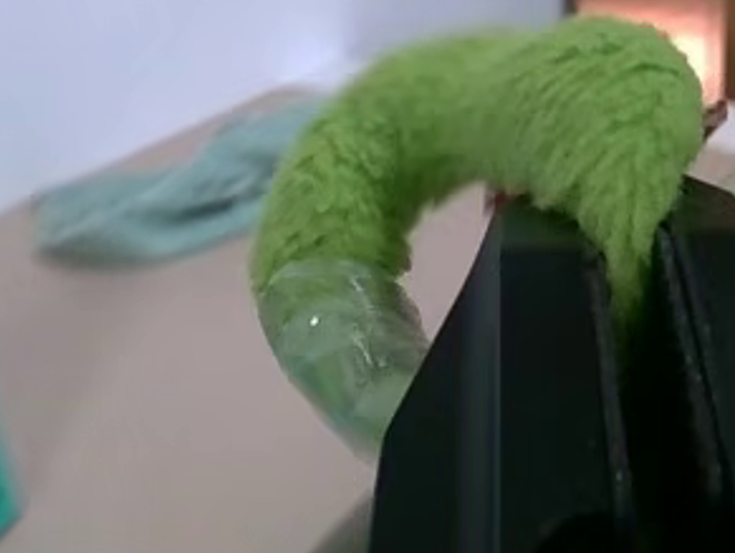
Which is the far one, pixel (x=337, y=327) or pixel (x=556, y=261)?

pixel (x=337, y=327)

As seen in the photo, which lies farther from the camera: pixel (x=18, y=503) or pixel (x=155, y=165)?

pixel (x=155, y=165)

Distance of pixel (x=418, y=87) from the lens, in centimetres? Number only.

10.3

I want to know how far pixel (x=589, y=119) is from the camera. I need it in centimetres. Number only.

8.1

